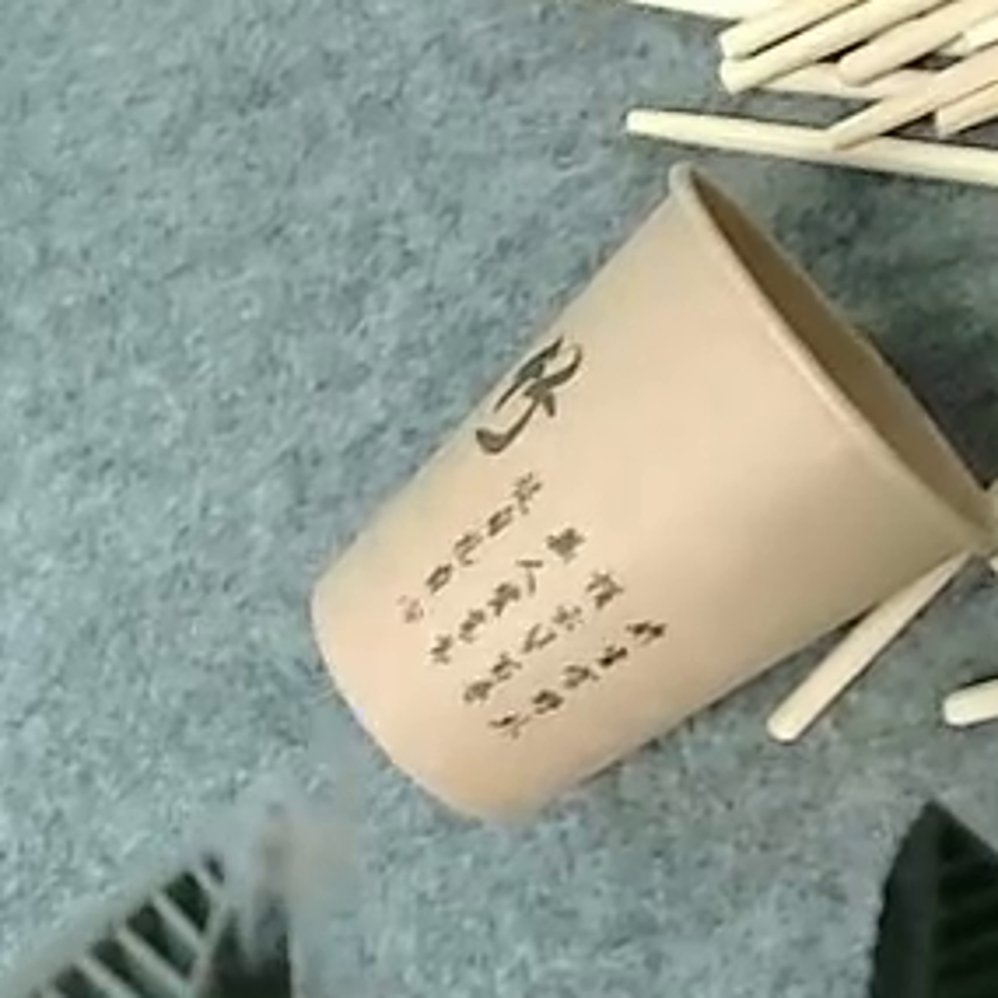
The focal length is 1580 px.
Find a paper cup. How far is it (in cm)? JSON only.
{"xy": [695, 474], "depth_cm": 21.1}
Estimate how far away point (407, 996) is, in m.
0.285
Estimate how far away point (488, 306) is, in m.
0.314
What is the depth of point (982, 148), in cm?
27.0
